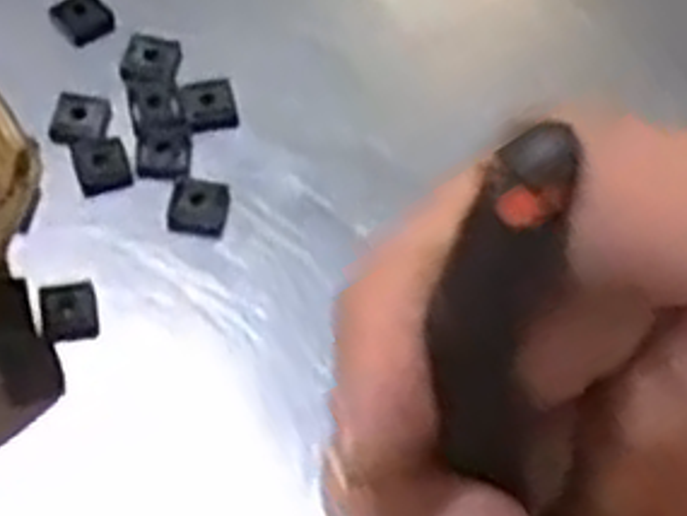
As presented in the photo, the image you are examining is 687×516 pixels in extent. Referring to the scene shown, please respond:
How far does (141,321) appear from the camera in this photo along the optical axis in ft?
1.116

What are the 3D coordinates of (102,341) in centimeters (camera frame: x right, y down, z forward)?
(-5.5, 1.9, 33.7)

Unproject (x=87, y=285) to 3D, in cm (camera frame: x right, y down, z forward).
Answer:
(-5.9, 0.6, 34.2)

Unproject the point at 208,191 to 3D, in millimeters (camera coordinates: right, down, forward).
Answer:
(-33, -16, 360)

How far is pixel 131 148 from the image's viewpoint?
1.202 feet

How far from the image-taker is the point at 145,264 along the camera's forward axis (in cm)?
34.8

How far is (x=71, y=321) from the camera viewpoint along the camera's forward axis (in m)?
0.336

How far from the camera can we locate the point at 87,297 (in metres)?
0.341

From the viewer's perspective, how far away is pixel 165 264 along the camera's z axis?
349 mm

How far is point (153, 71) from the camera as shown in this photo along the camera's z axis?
0.378 meters

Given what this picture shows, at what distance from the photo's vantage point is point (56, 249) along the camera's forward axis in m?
0.347

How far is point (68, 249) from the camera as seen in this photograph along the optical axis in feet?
1.140
